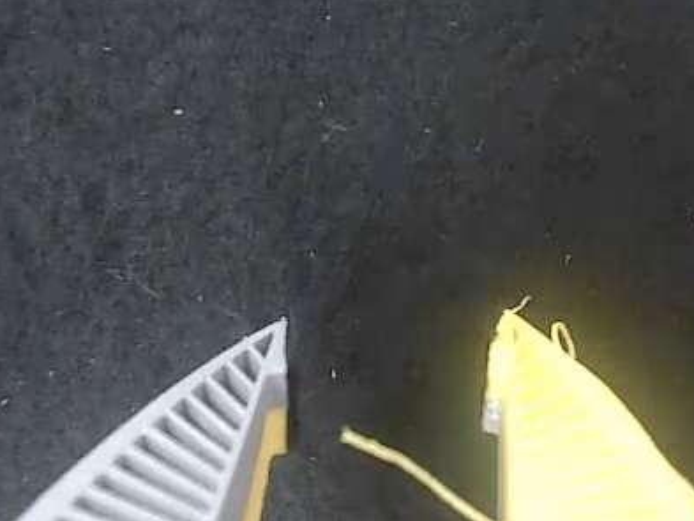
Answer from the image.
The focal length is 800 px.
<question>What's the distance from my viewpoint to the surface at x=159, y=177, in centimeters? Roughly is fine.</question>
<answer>About 15 centimeters</answer>
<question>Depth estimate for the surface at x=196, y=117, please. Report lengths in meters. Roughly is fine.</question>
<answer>About 0.16 meters</answer>
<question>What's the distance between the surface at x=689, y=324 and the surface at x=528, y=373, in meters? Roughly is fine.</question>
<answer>About 0.06 meters</answer>
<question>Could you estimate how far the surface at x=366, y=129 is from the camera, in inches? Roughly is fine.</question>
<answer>About 6 inches</answer>
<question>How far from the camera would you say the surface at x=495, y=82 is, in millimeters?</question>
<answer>About 157 millimeters</answer>
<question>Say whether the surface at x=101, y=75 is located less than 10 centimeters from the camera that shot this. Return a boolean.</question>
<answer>False</answer>
